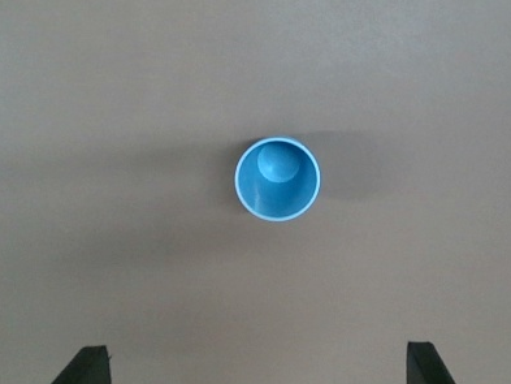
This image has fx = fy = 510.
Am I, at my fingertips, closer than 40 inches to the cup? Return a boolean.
true
